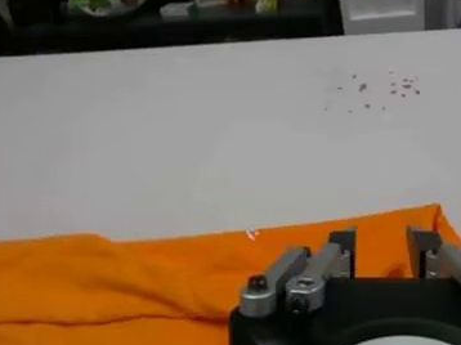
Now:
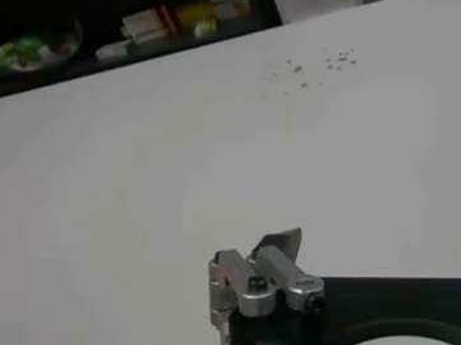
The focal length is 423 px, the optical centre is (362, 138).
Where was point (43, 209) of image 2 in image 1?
[112, 177]
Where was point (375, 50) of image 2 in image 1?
[439, 84]
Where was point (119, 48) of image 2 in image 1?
[182, 9]
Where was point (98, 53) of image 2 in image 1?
[162, 10]
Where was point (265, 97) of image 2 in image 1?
[328, 110]
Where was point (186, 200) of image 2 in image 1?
[243, 200]
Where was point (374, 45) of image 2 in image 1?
[438, 78]
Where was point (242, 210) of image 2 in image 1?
[295, 224]
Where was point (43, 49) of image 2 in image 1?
out of view
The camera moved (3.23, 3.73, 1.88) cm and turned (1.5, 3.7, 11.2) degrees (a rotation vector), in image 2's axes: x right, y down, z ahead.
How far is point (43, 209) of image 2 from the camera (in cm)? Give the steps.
Match in image 1: (112, 177)
Lens distortion: too large to triangulate
Estimated depth ≈ 40.7 cm
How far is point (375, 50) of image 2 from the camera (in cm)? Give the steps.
Match in image 1: (439, 84)
Lens distortion: small
With the camera's turn undone = (439, 84) rotated by (-1.5, -3.7, -11.2) degrees = (400, 84)
Shift in y = 84 - 50 = 34 px
Pixels from centre = 84 - 138 = -54 px
Depth = (focal length × move down - pixels from centre × move ahead) / shift = (423 × 3.73 - (-54) × 1.88) / 34 = (1577.79 - (-101.52)) / 34 = 1679.31 / 34 = 49.4 cm
